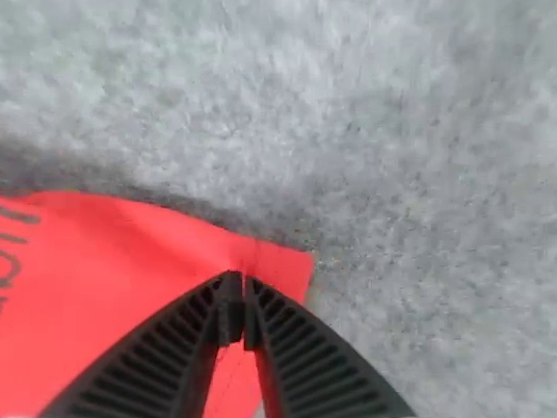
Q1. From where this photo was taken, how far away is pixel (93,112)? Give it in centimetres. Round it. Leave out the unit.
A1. 13

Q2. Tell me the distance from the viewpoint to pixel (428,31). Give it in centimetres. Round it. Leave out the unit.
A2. 14

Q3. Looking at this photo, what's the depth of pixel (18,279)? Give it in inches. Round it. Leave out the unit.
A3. 5

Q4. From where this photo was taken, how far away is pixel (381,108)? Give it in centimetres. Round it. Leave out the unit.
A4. 14

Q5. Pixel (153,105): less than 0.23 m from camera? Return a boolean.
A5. true

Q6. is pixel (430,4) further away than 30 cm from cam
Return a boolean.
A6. false

